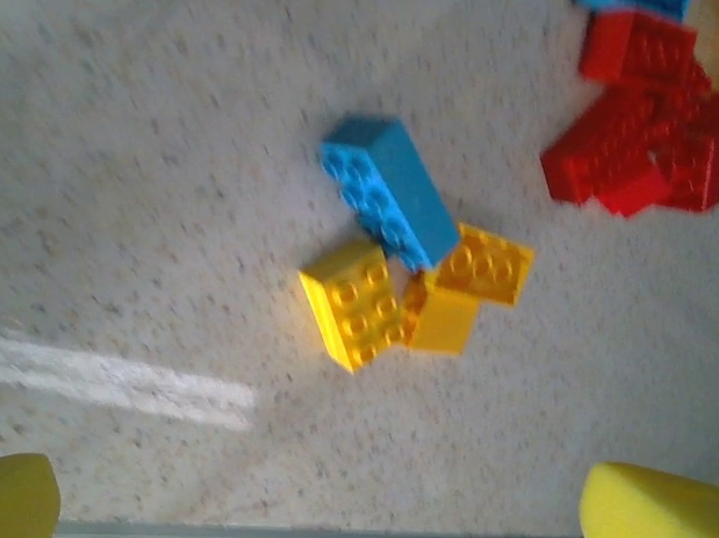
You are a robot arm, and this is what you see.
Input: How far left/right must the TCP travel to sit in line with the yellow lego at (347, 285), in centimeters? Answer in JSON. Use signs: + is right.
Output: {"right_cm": 1}
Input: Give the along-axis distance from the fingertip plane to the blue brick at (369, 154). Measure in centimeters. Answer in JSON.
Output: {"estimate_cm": 12}
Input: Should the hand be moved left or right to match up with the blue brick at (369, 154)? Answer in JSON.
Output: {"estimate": "right"}
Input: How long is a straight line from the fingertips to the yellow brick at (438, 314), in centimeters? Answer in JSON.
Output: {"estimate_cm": 17}
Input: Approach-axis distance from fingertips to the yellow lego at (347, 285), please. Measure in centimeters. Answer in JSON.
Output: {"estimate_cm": 12}
